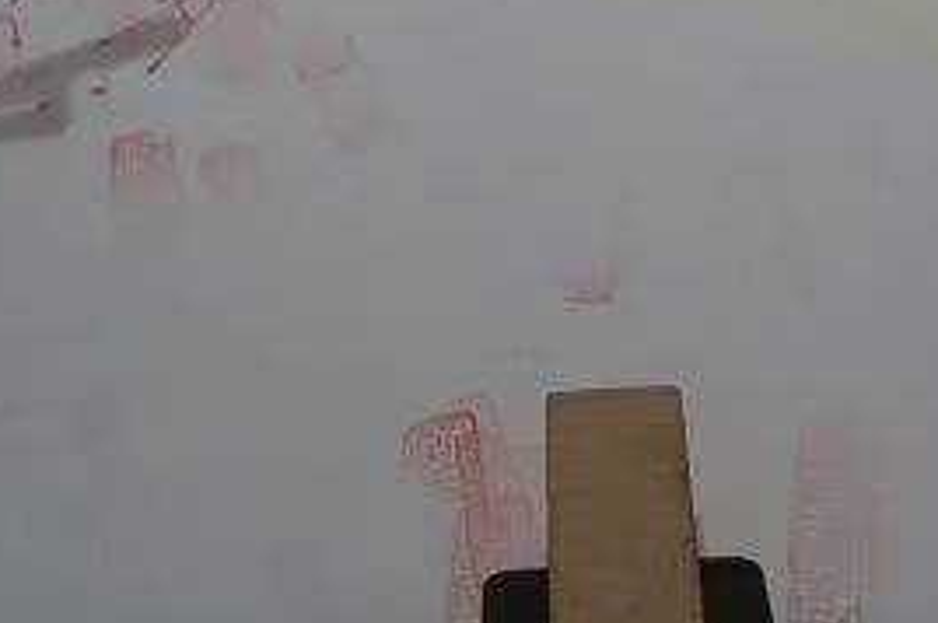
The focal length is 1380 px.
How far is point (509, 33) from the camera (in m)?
0.281
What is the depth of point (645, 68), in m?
0.272
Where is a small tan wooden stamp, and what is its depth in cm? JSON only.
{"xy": [624, 533], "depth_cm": 16.5}
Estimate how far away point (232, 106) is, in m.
0.272
